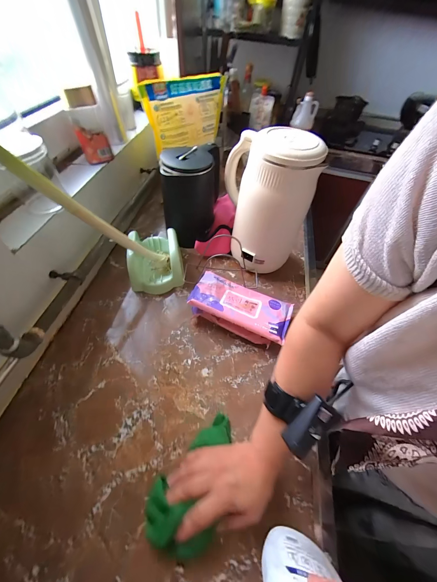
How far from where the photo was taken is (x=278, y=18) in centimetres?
87.1

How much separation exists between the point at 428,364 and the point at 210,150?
1.903 feet

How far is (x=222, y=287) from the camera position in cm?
51.4

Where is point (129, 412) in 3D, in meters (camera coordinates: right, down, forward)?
(-0.154, 0.210, 0.402)

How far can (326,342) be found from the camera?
0.300 m

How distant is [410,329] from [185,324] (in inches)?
15.85

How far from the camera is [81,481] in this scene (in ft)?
1.134

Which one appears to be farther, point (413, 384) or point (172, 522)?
point (172, 522)

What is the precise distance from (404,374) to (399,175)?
0.173 m

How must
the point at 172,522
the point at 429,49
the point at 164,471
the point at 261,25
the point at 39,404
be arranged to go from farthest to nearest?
the point at 429,49 → the point at 261,25 → the point at 39,404 → the point at 164,471 → the point at 172,522

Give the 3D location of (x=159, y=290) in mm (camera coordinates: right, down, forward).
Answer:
(-140, -1, 548)

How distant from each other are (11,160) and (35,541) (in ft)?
1.667

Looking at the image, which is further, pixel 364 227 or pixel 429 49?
pixel 429 49

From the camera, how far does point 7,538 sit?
30.8cm

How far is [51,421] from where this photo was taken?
387 mm

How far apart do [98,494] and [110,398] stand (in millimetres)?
131

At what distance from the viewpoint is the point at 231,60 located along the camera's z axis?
2.763 ft

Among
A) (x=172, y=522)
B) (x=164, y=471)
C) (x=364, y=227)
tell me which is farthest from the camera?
(x=164, y=471)

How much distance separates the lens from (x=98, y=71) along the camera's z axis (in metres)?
0.537

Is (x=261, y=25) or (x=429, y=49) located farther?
(x=429, y=49)

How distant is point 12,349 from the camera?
32.8 cm

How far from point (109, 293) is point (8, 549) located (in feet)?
1.354

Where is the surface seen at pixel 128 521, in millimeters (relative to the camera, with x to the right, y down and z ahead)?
(-125, 322, 324)
